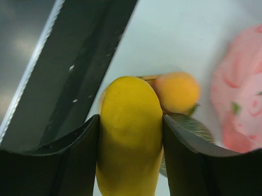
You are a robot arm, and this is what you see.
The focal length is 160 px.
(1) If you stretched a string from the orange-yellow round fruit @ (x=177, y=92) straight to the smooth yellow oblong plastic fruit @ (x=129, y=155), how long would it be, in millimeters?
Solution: Estimated: 180 mm.
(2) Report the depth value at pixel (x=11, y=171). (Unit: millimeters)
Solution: 42 mm or so.
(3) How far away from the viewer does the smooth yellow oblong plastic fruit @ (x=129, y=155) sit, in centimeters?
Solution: Maybe 11.4 cm.
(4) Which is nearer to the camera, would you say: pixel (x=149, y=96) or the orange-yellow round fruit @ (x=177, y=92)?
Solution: Pixel (x=149, y=96) is nearer the lens.
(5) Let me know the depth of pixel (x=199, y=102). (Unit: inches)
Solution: Its depth is about 14.8 in.
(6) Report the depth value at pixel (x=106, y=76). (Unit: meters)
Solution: That's 0.315 m.
